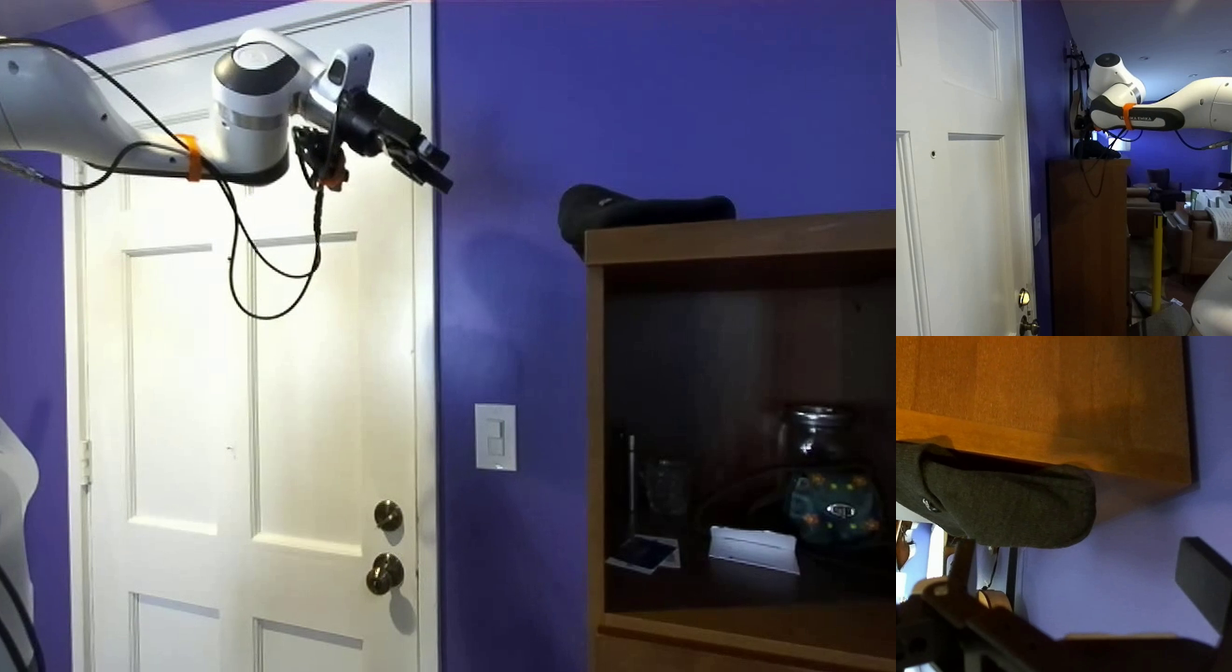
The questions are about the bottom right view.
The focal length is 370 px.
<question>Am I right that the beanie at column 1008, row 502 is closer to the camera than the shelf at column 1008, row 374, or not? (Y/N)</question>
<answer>Y.</answer>
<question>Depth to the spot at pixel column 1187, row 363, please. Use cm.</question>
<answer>52cm.</answer>
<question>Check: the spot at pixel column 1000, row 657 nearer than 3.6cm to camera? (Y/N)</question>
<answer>N.</answer>
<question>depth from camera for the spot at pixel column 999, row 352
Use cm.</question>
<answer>39cm.</answer>
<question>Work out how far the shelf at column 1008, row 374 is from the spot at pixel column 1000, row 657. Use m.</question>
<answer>0.35m.</answer>
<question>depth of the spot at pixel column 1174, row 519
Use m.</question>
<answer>0.49m.</answer>
